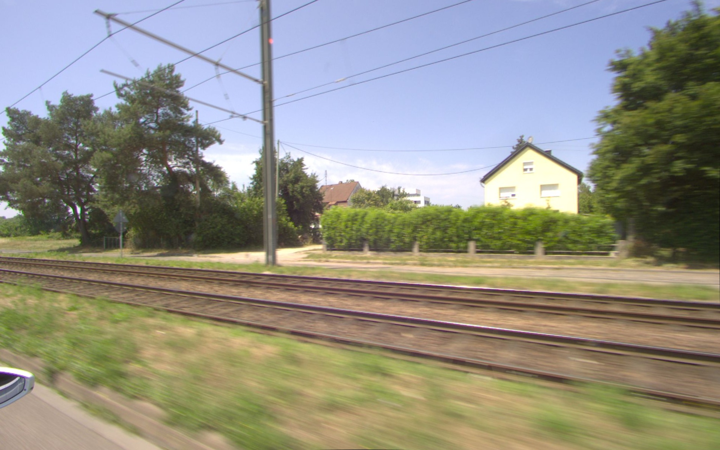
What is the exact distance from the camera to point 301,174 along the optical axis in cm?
4146

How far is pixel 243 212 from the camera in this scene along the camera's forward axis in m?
33.0

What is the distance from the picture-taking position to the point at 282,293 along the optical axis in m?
9.57

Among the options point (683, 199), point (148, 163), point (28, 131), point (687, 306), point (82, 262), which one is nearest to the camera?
point (687, 306)

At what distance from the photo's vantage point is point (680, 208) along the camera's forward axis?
1450 centimetres

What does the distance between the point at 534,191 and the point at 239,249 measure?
3330 cm

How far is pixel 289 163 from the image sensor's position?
4225 centimetres

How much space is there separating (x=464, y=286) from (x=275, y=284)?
540 cm

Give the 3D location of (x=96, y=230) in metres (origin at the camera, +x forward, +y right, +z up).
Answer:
(39.57, -28.36, 0.15)

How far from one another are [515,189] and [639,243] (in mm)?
30401

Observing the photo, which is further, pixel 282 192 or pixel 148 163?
pixel 282 192

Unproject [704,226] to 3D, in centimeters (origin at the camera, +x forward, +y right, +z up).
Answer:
(1375, 1287, 18)

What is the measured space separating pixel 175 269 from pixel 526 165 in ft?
131

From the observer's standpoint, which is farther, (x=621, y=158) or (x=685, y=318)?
(x=621, y=158)

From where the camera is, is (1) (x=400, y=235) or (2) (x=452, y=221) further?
(1) (x=400, y=235)

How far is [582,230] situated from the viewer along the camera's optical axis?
53.1 feet

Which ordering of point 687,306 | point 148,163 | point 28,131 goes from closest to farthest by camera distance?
point 687,306
point 148,163
point 28,131

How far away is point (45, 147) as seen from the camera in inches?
1336

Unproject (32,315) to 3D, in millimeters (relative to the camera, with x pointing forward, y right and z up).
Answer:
(5369, -4780, -1173)

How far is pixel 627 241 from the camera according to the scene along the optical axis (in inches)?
698

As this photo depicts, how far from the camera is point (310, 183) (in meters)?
40.5

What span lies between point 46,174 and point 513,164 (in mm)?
49859

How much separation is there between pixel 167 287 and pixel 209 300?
2143mm
